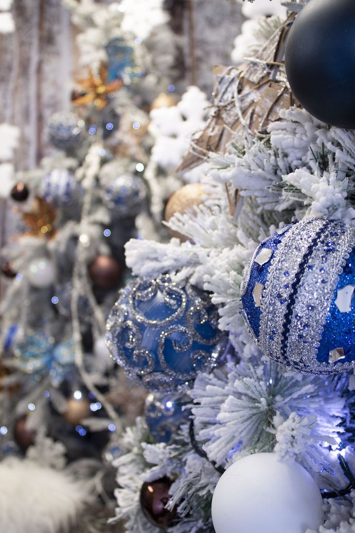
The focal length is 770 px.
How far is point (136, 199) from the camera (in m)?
1.472
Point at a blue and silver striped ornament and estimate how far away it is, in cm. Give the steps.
Pixel: (58, 187)
Edge pixels: (51, 203), (66, 170)
Size in pixels = sqrt((66 - 51)**2 + (203 - 170)**2) = 36 px
Real size ~ 7.1 cm
Distance from the camera = focal length * real size / size in pixels = 770 * 7.1 / 36 = 151.9 cm
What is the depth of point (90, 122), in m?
1.610
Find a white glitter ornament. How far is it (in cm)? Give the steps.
Pixel: (66, 131)
Edge pixels: (58, 112), (74, 151)
Size in pixels = sqrt((74 - 58)**2 + (151 - 112)**2) = 42 px
Real size ~ 8.5 cm
Distance from the camera = focal length * real size / size in pixels = 770 * 8.5 / 42 = 155.8 cm
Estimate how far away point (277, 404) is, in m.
0.822
